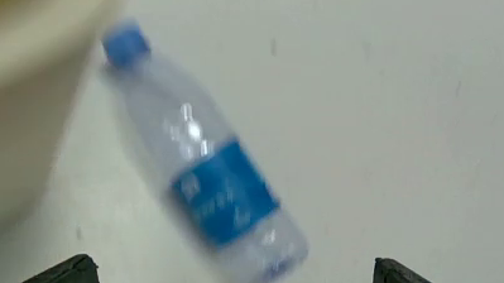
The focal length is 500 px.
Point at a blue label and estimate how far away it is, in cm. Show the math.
Location: (225, 195)
Endpoints: (202, 162), (248, 231)
Span in pixels = √((248 - 202)² + (231 - 162)²) = 83 px
Actual span ≈ 6.3 cm
Distance = focal length × actual span / span in pixels = 500 × 6.3 / 83 = 38.0 cm
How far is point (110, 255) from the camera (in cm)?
38.8
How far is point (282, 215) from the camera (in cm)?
40.8
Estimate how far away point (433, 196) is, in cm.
53.7
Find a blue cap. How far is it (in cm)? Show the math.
Location: (126, 46)
Endpoints: (107, 57), (143, 35)
Span in pixels = √((143 - 107)² + (57 - 35)²) = 42 px
Actual span ≈ 3.4 cm
Distance = focal length × actual span / span in pixels = 500 × 3.4 / 42 = 40.5 cm
